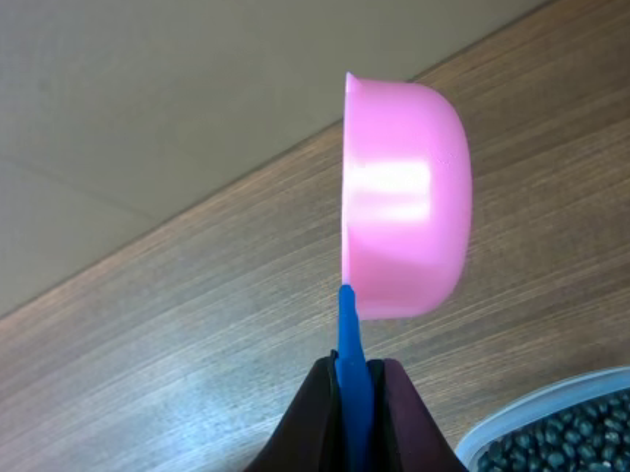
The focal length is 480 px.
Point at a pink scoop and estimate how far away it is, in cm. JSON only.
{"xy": [405, 151], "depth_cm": 10.9}
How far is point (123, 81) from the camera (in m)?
0.341
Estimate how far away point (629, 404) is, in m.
0.278
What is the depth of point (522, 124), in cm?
40.1
